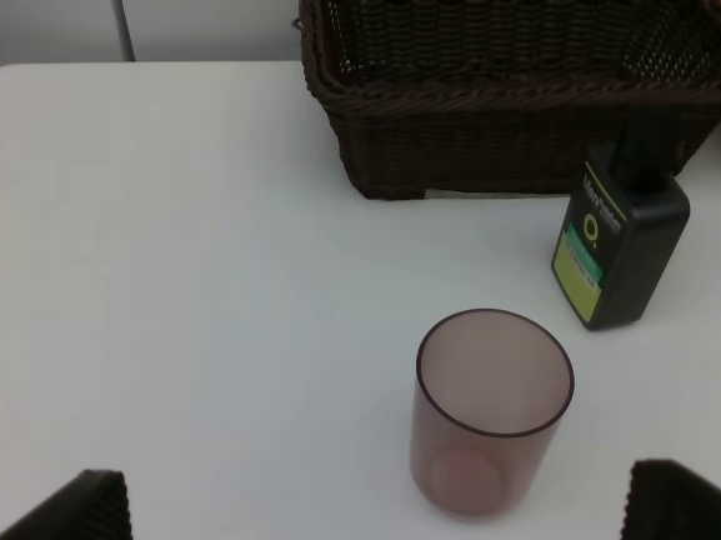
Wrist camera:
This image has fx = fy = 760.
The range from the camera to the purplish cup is 40 cm.
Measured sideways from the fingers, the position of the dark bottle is 14 cm right.
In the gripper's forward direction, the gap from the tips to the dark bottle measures 28 cm.
